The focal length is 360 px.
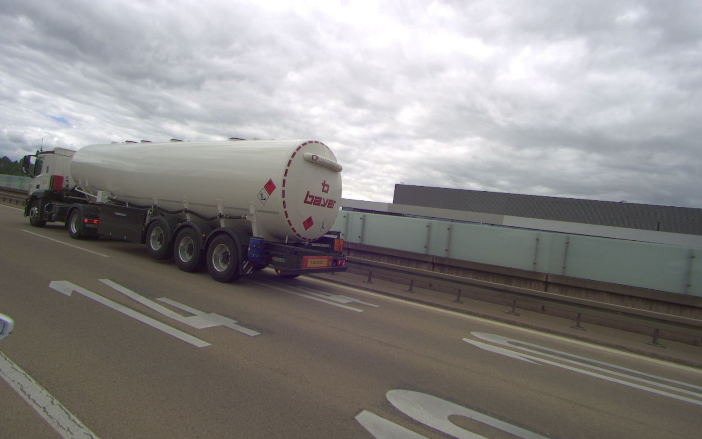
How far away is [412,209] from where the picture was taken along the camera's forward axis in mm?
65506

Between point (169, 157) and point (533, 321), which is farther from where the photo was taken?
point (169, 157)

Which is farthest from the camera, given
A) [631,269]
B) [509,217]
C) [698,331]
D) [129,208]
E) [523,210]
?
[523,210]

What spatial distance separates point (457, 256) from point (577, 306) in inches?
131

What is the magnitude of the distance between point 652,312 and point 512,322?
2.55m

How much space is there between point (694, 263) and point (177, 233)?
11758mm

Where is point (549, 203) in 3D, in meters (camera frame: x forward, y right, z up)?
(63.55, 34.64, 4.45)

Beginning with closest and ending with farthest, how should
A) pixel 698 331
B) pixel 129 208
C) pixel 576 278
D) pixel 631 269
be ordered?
pixel 698 331 < pixel 631 269 < pixel 576 278 < pixel 129 208

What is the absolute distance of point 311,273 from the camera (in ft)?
23.7

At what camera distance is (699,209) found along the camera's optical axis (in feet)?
181

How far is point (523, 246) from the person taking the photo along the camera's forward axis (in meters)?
9.51

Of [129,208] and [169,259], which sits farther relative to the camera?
[129,208]

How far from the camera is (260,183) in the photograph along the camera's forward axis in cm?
771

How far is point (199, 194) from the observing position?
8785 mm

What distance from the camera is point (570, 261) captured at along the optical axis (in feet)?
29.5

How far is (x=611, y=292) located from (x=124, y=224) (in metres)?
12.7

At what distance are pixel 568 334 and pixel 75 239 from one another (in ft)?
48.1

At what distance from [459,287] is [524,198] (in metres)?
63.3

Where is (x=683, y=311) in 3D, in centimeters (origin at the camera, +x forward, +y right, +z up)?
(781, 716, -172)

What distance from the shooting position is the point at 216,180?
27.6 feet

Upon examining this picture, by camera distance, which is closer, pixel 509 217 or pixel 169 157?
pixel 169 157

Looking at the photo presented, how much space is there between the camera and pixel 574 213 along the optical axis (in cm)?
6183

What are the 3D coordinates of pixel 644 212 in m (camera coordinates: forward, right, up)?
(57.96, 46.93, 2.59)
